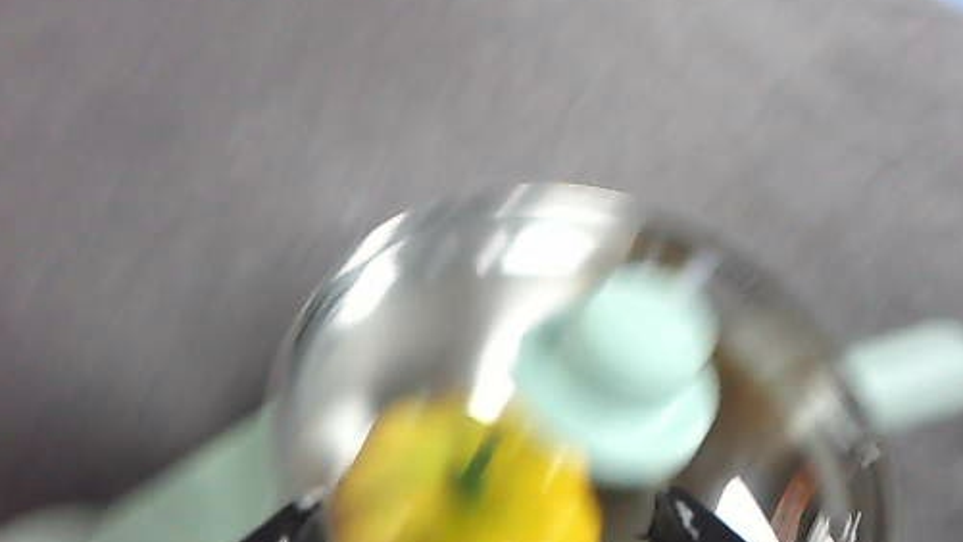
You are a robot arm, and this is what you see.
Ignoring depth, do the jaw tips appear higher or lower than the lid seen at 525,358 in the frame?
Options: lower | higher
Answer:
lower
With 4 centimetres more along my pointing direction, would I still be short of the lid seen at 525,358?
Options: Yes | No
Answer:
Yes
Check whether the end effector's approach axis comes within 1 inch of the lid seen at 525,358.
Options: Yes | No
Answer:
Yes
